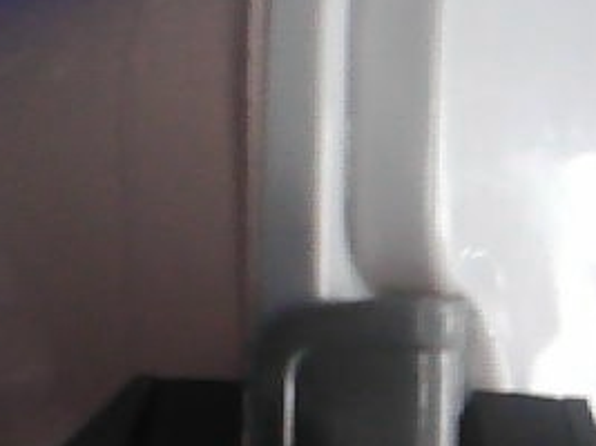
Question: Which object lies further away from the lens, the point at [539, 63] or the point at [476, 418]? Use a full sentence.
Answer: Between the point at [539, 63] and the point at [476, 418], the greater distance from the camera belongs to the point at [539, 63].

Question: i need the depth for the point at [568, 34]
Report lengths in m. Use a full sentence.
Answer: The photo places the point at [568, 34] at a depth of 0.137 meters.

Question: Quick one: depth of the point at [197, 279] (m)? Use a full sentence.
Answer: From the viewpoint of this photo, the point at [197, 279] is 0.127 meters away.

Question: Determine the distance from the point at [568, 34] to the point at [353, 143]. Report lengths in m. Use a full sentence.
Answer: Between the point at [568, 34] and the point at [353, 143], the distance is 0.036 meters.

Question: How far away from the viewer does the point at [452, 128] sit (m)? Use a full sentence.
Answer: The depth at the point at [452, 128] is 0.123 meters.

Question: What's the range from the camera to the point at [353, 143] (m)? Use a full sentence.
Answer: The camera sees the point at [353, 143] at a depth of 0.119 meters.

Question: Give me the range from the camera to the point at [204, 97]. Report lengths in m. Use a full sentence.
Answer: From the lens, the point at [204, 97] is about 0.129 meters away.

